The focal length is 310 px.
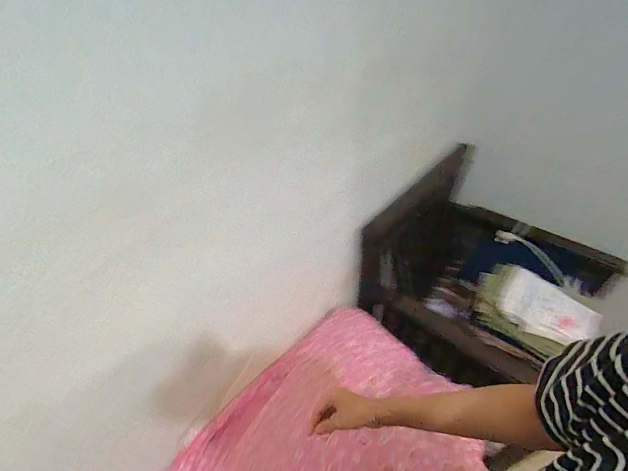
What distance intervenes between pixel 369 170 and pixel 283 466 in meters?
0.70

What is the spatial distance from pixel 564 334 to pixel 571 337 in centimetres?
1.4

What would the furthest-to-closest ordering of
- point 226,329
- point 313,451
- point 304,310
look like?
1. point 304,310
2. point 226,329
3. point 313,451

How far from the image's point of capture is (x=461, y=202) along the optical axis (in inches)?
46.92

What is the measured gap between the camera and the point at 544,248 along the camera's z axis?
1108mm

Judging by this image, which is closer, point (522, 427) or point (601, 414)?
point (601, 414)

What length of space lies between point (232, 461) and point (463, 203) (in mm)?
1093

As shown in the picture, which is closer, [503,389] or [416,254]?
[503,389]

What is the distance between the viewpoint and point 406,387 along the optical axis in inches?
28.34

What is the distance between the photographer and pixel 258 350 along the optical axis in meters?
0.87

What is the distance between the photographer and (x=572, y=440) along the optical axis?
32.5cm

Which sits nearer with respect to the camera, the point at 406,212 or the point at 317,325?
the point at 317,325

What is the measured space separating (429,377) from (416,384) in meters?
0.05

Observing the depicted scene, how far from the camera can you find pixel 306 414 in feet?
2.25

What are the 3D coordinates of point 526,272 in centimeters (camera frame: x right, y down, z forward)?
(58.1, 10.2, 85.4)

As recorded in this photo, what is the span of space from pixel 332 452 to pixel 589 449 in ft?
1.65

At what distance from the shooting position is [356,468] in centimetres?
62.6

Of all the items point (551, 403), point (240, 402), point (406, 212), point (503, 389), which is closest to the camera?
point (551, 403)

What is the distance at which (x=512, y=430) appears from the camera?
392 millimetres

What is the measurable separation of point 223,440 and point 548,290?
890mm

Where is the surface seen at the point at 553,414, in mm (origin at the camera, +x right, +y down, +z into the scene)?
(273, 204, 356)

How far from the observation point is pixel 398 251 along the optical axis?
50.53 inches

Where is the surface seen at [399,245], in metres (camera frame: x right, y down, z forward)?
(0.347, 0.041, 1.275)
